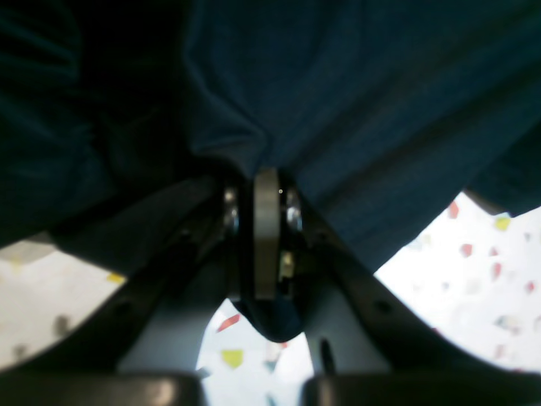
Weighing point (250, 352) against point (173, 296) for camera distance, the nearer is point (173, 296).
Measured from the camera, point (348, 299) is 6.5 centimeters away.
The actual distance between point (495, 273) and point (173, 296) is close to 20.3 centimeters.
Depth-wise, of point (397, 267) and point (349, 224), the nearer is point (349, 224).
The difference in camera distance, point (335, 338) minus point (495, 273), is -12.0 centimeters.
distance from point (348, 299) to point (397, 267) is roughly 12.7 centimeters
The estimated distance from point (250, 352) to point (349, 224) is 8.4 centimeters.
